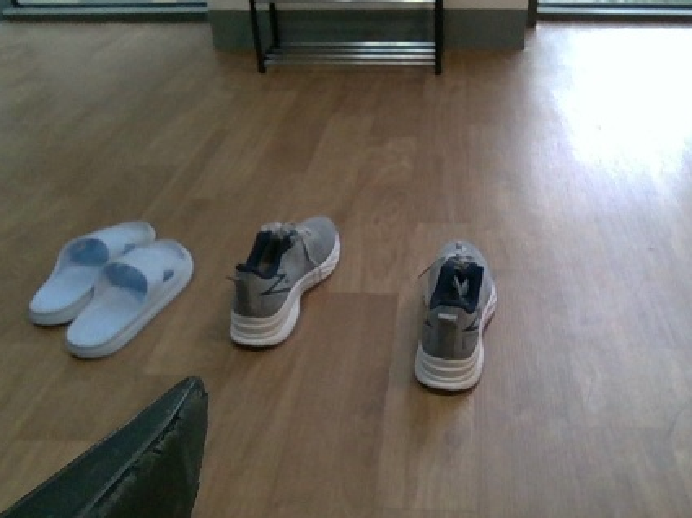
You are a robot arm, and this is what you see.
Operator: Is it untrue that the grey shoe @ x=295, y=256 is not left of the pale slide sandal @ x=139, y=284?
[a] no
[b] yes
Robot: a
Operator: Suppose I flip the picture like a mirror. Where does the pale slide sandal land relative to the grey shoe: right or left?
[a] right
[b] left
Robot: a
